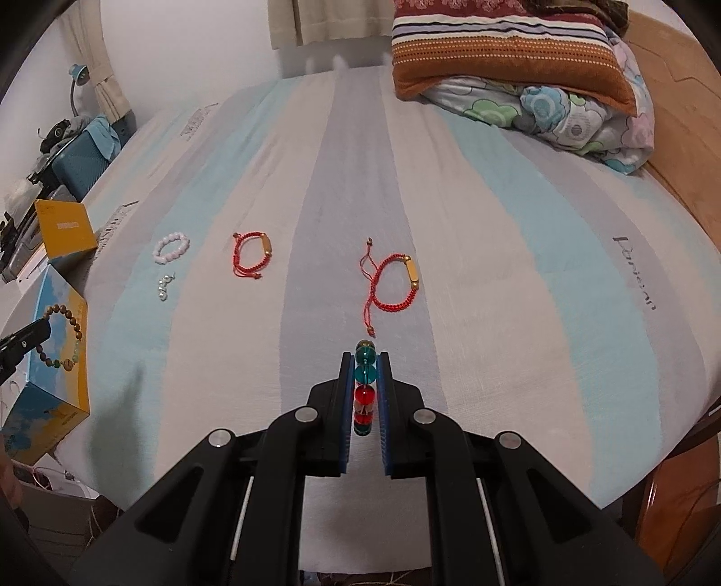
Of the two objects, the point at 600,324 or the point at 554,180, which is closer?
the point at 600,324

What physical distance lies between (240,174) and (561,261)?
1.884ft

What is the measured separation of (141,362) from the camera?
252 millimetres

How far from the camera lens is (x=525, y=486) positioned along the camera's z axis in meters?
0.044

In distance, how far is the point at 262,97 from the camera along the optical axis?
762 millimetres

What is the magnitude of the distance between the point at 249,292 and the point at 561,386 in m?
0.355

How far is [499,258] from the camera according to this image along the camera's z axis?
312 millimetres

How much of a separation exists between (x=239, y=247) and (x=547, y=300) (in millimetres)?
392

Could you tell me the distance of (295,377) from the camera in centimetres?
24.7

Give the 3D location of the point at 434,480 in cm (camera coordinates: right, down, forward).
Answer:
(1.5, 4.2, 5.1)

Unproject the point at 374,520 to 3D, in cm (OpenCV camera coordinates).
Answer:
(0.5, 18.9, 17.5)

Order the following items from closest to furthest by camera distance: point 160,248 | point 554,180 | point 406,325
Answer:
1. point 406,325
2. point 160,248
3. point 554,180

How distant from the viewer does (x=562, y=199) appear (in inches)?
15.05

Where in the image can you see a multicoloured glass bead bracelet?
(364, 374)

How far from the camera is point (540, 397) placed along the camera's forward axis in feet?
0.717

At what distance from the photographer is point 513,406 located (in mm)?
218

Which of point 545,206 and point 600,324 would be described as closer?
point 600,324

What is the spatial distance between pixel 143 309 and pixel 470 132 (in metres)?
0.739
